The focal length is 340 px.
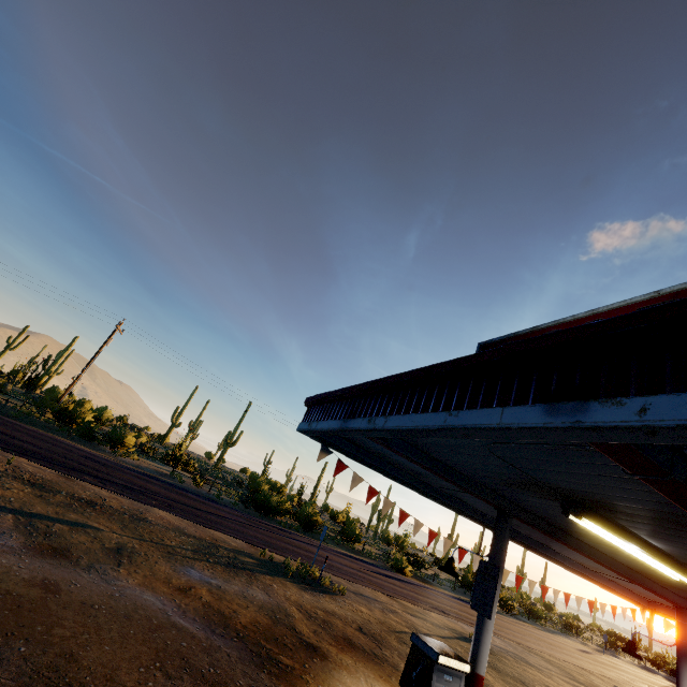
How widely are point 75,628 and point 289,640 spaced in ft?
14.5

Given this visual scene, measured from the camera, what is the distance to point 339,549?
25.2 m

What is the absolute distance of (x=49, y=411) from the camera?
2250cm

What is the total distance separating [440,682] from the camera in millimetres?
4965

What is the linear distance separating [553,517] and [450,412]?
4719mm

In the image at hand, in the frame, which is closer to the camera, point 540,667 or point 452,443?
point 452,443

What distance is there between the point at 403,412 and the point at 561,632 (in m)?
47.2

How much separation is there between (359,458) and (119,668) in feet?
16.5

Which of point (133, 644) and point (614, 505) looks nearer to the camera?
point (614, 505)

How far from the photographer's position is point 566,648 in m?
24.8

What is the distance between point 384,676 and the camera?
7918 millimetres

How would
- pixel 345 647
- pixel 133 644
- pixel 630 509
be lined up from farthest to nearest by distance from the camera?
pixel 345 647, pixel 133 644, pixel 630 509

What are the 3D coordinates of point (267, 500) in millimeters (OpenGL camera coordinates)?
(-5408, -11238, -24547)

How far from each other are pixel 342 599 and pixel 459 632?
7022 mm

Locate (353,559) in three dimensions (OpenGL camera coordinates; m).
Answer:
(0.67, -14.17, -22.50)

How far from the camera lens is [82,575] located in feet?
21.2

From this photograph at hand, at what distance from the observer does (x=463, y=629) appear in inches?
634

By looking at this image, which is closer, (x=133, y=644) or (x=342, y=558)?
(x=133, y=644)

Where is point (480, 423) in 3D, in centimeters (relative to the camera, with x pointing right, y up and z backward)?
(124, -72, -310)

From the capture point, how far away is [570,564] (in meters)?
10.1

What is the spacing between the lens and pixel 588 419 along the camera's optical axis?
2.30 meters

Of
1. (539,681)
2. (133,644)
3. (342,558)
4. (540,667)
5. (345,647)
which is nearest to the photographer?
(133,644)

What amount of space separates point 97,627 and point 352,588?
11534 mm
